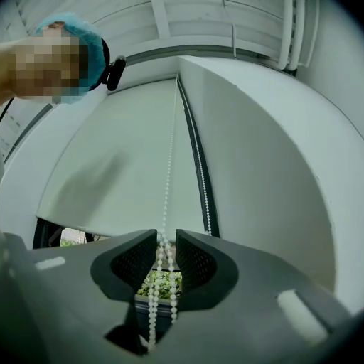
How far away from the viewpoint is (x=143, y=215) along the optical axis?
9.75 inches

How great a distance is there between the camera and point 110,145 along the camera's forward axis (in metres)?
0.373

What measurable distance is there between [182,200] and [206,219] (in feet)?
0.238

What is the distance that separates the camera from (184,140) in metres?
0.360

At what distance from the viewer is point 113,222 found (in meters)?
0.245

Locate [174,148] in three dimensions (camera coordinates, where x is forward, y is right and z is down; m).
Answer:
(0.344, -0.026, -0.111)

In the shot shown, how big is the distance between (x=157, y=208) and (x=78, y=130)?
2.613ft

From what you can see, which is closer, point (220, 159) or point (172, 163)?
point (220, 159)

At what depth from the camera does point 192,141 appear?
35.7 centimetres

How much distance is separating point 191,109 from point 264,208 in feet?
1.696

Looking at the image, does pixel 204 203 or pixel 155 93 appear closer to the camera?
pixel 204 203

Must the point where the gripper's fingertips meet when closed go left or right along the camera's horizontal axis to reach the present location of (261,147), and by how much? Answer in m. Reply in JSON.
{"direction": "right", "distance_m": 0.096}

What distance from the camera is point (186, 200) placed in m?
0.265

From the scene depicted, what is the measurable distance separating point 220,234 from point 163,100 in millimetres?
686

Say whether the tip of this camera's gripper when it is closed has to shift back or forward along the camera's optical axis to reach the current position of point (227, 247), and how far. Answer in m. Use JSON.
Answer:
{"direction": "back", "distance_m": 0.039}

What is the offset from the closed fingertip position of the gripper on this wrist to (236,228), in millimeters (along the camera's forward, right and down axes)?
(48, 106, 20)

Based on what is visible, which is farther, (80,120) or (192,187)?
(80,120)

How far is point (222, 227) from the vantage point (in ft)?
0.710

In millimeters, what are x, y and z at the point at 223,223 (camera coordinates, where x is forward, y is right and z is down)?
(209, 86, 84)

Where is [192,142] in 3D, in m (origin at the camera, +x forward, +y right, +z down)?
(0.355, 0.037, -0.134)

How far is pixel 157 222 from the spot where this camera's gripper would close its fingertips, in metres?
0.148

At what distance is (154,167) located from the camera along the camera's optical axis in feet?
1.021

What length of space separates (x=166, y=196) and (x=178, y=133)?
0.805 ft

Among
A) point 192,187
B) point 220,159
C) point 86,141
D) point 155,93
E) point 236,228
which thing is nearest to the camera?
point 236,228

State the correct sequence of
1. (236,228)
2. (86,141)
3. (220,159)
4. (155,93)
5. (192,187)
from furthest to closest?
1. (155,93)
2. (86,141)
3. (192,187)
4. (220,159)
5. (236,228)

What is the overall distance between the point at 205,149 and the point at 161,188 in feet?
0.571

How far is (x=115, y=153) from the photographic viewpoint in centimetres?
34.9
